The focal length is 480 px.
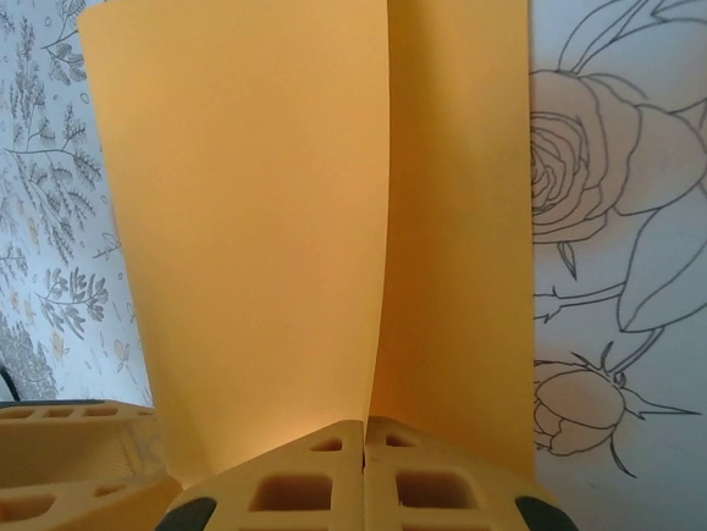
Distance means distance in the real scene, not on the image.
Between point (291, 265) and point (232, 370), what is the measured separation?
0.132 ft

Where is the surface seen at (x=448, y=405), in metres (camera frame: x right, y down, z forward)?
(0.018, 0.027, 0.092)

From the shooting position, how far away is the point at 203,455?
147mm

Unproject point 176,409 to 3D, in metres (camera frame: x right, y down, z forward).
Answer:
(-0.055, 0.045, 0.151)

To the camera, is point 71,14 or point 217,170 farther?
point 71,14

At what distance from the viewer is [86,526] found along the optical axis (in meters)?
0.085

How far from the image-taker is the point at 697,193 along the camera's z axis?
0.060 metres

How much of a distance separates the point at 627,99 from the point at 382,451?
63 millimetres

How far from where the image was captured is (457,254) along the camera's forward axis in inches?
3.33

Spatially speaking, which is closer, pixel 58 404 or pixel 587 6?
pixel 587 6

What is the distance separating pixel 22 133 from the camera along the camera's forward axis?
0.765 ft

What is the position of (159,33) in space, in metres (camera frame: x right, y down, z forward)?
(-0.050, -0.060, 0.124)

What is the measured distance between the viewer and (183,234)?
13.3cm

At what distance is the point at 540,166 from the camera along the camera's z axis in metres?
0.073

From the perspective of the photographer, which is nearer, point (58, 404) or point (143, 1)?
point (143, 1)

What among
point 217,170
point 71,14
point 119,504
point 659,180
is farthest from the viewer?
point 71,14

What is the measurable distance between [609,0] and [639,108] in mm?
15

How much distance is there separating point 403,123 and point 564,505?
7.2 cm

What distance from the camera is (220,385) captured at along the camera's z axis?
137 millimetres

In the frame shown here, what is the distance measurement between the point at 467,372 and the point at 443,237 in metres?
0.025

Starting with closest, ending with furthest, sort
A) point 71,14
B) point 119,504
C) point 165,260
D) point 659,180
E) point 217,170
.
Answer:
point 659,180 → point 119,504 → point 217,170 → point 165,260 → point 71,14

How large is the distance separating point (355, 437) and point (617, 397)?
0.042 metres

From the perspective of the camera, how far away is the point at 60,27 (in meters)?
0.178
